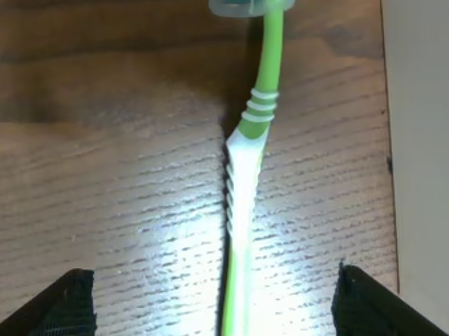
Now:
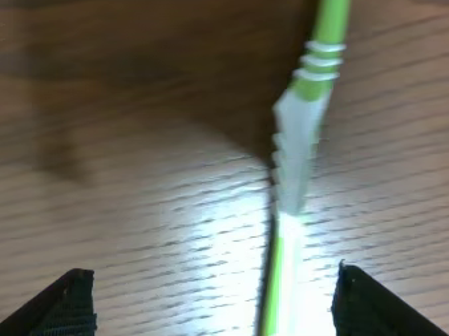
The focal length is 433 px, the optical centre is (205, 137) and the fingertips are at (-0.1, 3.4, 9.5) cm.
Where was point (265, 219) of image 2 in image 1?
[220, 236]
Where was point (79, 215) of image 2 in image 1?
[59, 239]
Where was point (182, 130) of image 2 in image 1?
[148, 163]
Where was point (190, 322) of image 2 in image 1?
[158, 329]
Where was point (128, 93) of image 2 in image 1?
[102, 132]
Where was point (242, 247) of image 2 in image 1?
[201, 261]
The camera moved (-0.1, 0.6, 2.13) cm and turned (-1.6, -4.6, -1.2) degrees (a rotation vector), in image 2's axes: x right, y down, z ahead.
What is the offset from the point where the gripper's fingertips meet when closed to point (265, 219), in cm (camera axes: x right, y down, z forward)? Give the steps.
Match in image 1: (220, 236)
Lens distortion: small
Without the rotation = (220, 236) rotated by (1.6, 4.6, 1.2) degrees = (253, 225)
Shift in x = 253 − 265 = -12 px
Pixels from centre = 253 − 205 = 48 px
Depth = (focal length × move right − pixels from centre × move ahead) ÷ shift = (433 × (-0.1) − 48 × 2.13) ÷ (-12) = (-43.3 − 102.24) ÷ (-12) = -145.54 ÷ (-12) = 12.1 cm
Right of the camera = (x − centre x) × depth ÷ focal length = (265 − 205) × 12.1 ÷ 433 = 1.7 cm
Down from the camera = (y − centre y) × depth ÷ focal length = (219 − 137) × 12.1 ÷ 433 = 2.3 cm
Offset = (right, down, depth) − fingertips = (1.7, 2.3, 12.1) − (-0.1, 3.4, 9.5) = (1.8, -1.1, 2.6) cm
Between the fingers? no
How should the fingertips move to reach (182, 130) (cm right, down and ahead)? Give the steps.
Match in image 1: (148, 163)
Lens distortion: small
Without the rotation = (148, 163) rotated by (1.6, 4.6, 1.2) degrees = (183, 150)
Shift in y = 150 − 130 = 20 px
Pixels from centre = 150 − 137 = 13 px
Depth = (focal length × move down − pixels from centre × move ahead) ÷ shift = (433 × 0.6 − 13 × 2.13) ÷ 20 = (259.8 − 27.69) ÷ 20 = 232.11 ÷ 20 = 11.6 cm
Right of the camera = (x − centre x) × depth ÷ focal length = (182 − 205) × 11.6 ÷ 433 = -0.6 cm
Down from the camera = (y − centre y) × depth ÷ focal length = (130 − 137) × 11.6 ÷ 433 = -0.2 cm
Offset = (right, down, depth) − fingertips = (-0.6, -0.2, 11.6) − (-0.1, 3.4, 9.5) = (-0.5, -3.6, 2.1) cm
Between the fingers? no
